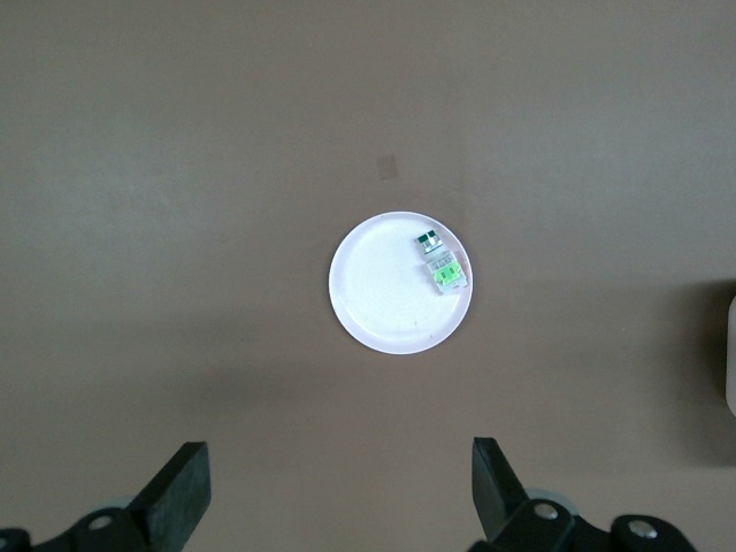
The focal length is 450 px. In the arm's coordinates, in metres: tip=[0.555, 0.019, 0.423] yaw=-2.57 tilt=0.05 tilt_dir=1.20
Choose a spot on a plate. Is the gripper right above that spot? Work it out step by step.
Plate: pixel (389, 305)
Where the gripper would land: (376, 291)
Gap right in the picture: about 0.017 m
Gap up in the picture: about -0.019 m
Picture right, in the arm's axes = (cos(yaw), sin(yaw)) = (cos(-2.57), sin(-2.57)) = (-0.841, -0.541)
Picture up, in the arm's axes = (-sin(yaw), cos(yaw)) = (0.541, -0.841)
Move = gap right * picture right + gap up * picture up = 0.017 * (-0.841, -0.541) + (-0.019) * (0.541, -0.841) = (-0.025, 0.007) m
New position = tip + move = (0.555, 0.019) + (-0.025, 0.007) = (0.530, 0.026) m
Distance to move = sqrt((-0.025)^2 + 0.007^2) = 0.026 m
Lined up (within 0.02 m)? 0.026 >= 0.02, so no
